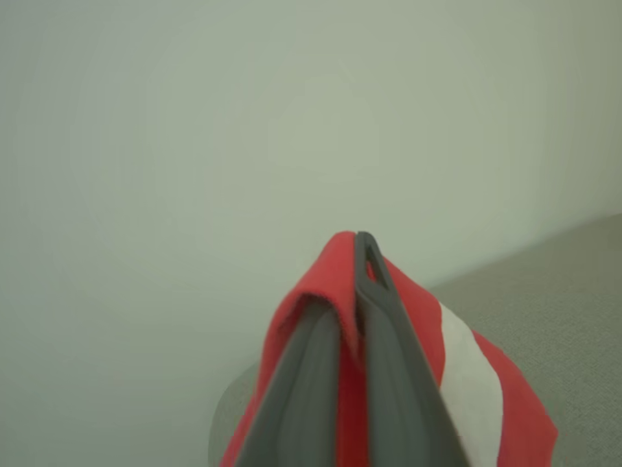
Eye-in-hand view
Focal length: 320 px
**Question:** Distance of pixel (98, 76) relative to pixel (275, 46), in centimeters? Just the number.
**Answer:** 19

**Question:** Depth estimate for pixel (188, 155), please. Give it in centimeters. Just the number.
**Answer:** 41

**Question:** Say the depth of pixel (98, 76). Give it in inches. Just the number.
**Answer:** 14

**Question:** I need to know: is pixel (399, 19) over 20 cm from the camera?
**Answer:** yes

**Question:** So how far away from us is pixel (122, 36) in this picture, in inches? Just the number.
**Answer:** 14

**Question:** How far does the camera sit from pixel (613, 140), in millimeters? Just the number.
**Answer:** 577

